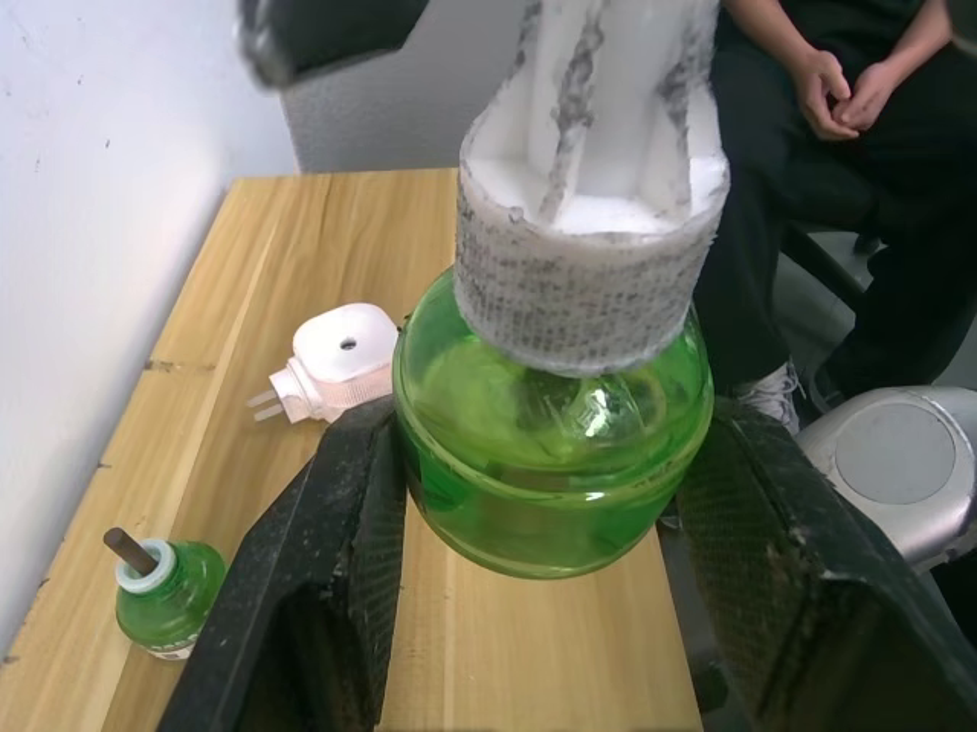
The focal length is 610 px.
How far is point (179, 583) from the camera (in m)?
0.25
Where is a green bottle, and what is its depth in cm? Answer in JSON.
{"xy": [544, 473], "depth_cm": 6.9}
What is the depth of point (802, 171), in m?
0.86
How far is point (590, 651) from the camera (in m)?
0.25
